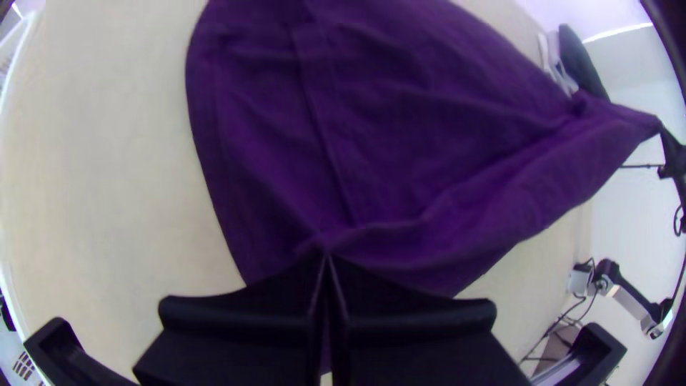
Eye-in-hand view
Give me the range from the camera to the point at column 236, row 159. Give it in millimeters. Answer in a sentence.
The camera is separated from the point at column 236, row 159 by 137 mm.

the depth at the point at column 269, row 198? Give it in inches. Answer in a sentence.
From where the picture was taken, the point at column 269, row 198 is about 5.7 in away.

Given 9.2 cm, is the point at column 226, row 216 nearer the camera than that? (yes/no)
no

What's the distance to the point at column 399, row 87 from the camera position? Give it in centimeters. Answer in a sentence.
The z-distance from the camera to the point at column 399, row 87 is 16.6 cm.

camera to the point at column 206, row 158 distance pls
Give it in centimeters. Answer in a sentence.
In this image, the depth of the point at column 206, row 158 is roughly 13.3 cm.

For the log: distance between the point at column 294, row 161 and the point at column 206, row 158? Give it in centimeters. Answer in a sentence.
The distance separating the point at column 294, row 161 and the point at column 206, row 158 is roughly 5.5 cm.

